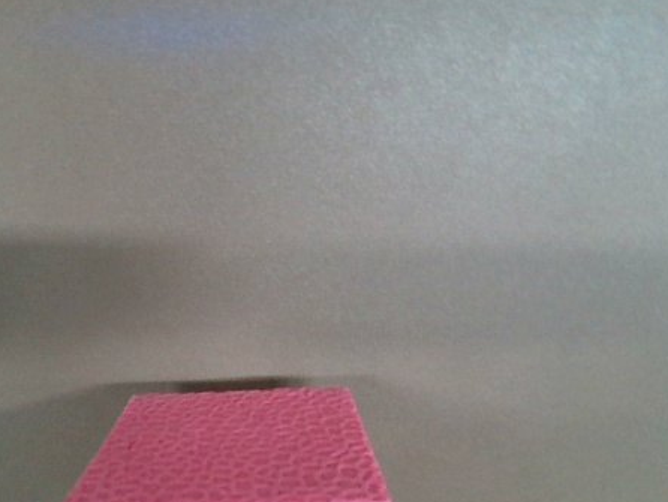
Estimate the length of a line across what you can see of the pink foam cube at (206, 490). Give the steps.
True size ~ 5.8 cm
Edges: (70, 495), (384, 484)
Size in the image = sqrt((384 - 70)**2 + (495 - 484)**2) = 314 px
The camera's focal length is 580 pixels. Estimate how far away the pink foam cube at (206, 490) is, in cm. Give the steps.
Depth = focal length * true size / size in the image = 580 * 5.8 / 314 = 10.7 cm
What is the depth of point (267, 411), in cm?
14.5
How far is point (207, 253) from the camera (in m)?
0.174
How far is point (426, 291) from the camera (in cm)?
18.2
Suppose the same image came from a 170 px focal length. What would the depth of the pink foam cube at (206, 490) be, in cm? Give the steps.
Depth = focal length * true size / size in the image = 170 * 5.8 / 314 = 3.1 cm
